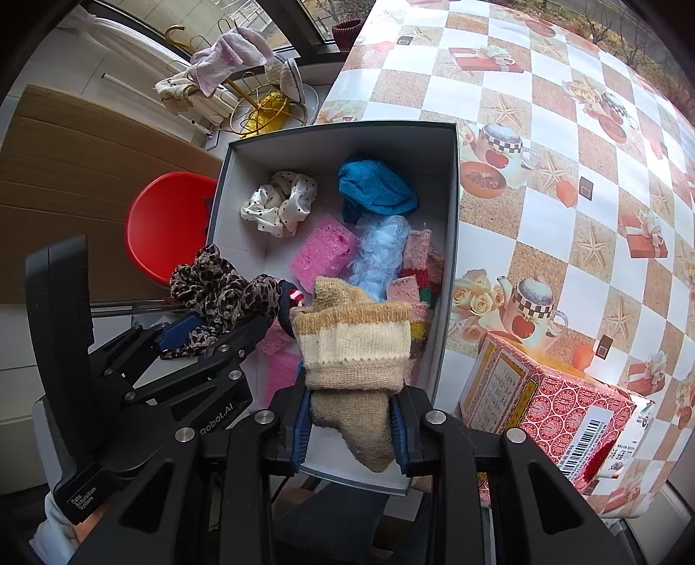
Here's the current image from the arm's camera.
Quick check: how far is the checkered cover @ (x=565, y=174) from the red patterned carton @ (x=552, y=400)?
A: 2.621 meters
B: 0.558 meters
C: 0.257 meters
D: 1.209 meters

C: 0.257 meters

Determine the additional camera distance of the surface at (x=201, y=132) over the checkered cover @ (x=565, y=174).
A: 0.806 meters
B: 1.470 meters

A: 0.806 meters

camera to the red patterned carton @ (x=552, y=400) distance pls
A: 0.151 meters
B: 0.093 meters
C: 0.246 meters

B: 0.093 meters

